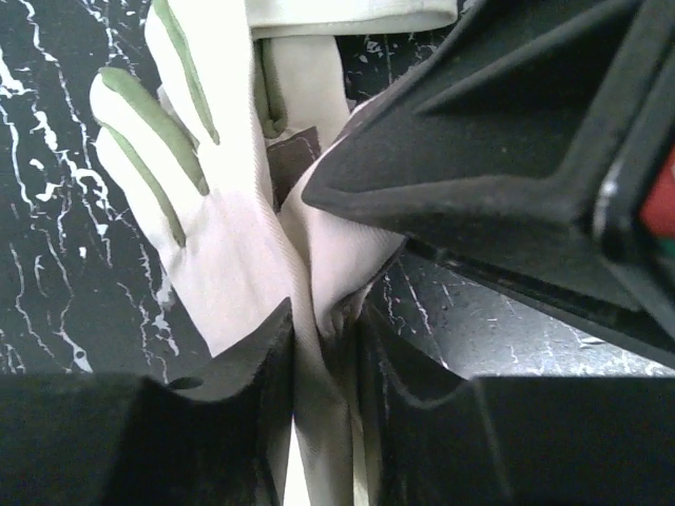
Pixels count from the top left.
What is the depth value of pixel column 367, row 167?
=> approx. 86 millimetres
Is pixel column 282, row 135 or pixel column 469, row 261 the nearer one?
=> pixel column 469, row 261
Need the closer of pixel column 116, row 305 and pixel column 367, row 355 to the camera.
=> pixel column 367, row 355
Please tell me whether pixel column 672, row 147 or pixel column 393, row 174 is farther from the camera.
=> pixel column 393, row 174
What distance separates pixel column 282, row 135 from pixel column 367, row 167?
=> approx. 122 millimetres
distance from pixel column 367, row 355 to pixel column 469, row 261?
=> approx. 41 millimetres
